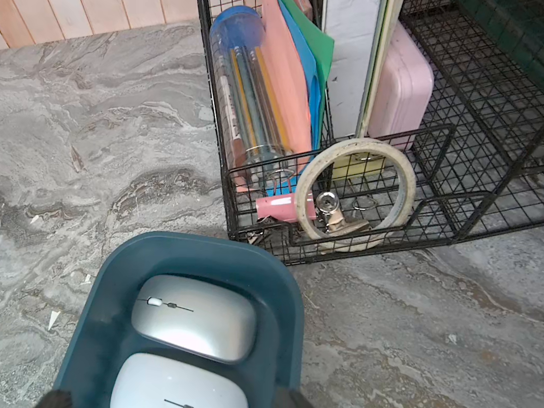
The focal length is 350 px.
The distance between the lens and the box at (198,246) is 28.6cm.
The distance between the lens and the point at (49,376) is 28.1cm.
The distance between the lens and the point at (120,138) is 43.5cm.
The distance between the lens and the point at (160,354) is 29.2cm.
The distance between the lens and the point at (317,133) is 32.0cm.
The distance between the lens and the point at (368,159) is 35.8cm.
